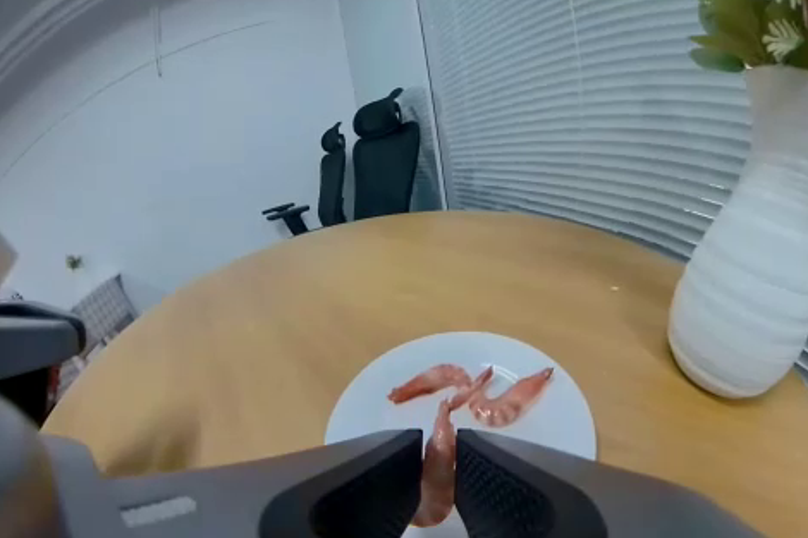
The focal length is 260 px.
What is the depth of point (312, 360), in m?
0.217
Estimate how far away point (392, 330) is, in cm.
24.1
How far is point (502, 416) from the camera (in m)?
0.145
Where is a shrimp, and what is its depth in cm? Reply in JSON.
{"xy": [442, 377], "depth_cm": 17.5}
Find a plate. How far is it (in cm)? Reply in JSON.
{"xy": [561, 421], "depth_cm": 13.3}
